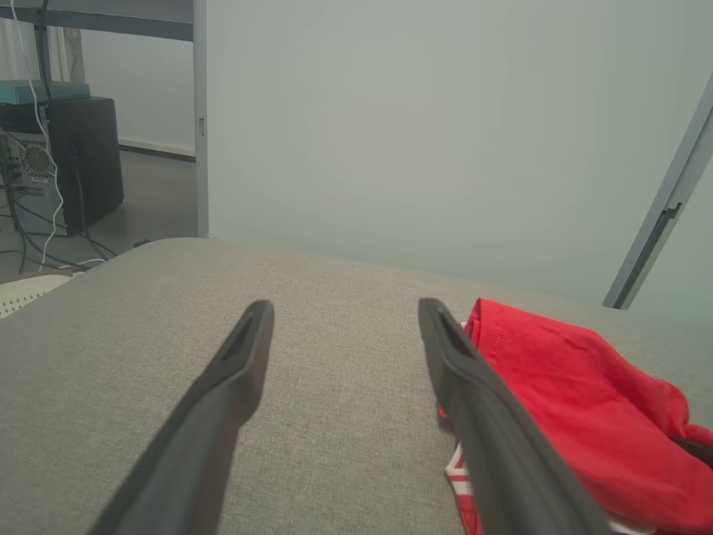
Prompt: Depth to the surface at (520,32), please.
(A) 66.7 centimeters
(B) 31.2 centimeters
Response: (A) 66.7 centimeters

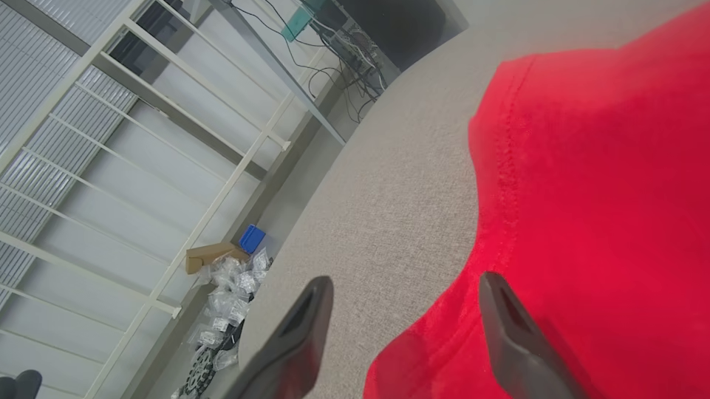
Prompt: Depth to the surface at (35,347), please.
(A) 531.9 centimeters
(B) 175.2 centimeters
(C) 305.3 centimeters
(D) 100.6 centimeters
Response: (B) 175.2 centimeters

